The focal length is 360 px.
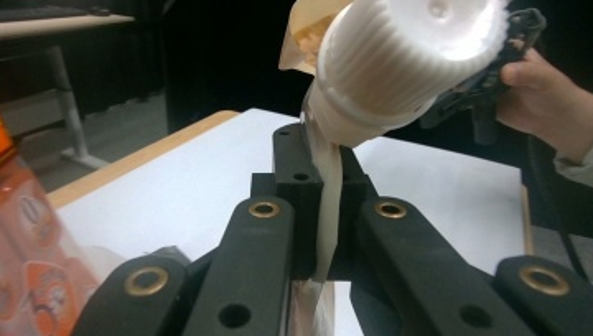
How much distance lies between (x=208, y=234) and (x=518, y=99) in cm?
37.6

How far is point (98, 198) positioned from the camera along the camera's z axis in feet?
1.49

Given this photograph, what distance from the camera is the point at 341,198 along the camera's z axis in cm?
9.0

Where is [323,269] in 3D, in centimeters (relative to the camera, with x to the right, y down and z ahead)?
(0.7, 2.5, 8.8)

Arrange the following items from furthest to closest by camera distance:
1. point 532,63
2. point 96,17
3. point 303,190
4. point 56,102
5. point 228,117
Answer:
point 56,102 → point 96,17 → point 228,117 → point 532,63 → point 303,190

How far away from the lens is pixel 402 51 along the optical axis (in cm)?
6.5

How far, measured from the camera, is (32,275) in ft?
0.65

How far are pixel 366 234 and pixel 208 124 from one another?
67.0 centimetres

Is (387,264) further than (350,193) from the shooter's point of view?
No

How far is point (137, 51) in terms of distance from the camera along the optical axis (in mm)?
2403

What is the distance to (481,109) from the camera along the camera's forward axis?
39.9cm

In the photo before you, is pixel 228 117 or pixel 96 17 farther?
pixel 96 17

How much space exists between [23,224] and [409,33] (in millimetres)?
243

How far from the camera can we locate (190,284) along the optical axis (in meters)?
0.06

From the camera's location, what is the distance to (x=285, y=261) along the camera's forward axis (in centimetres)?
6.3

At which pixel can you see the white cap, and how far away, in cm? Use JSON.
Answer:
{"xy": [410, 46], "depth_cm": 6.5}

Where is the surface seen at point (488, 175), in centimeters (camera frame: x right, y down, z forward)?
(29.5, 1.1, 56.2)

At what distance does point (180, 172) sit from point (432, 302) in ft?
1.66
